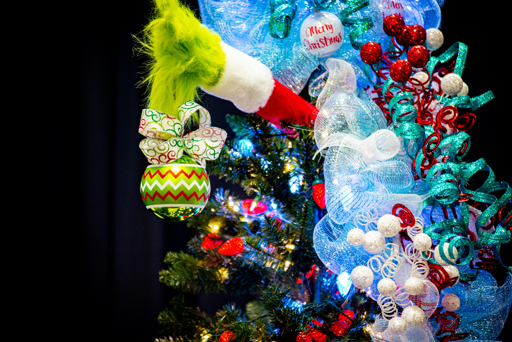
Side to side, the width of the white fur cuff trim is about 3.1 inches.
The actual length of the white fur cuff trim is close to 4.5 inches.
The maximum extent of the swirl-patterned ribbon bow is roughly 4.8 inches.
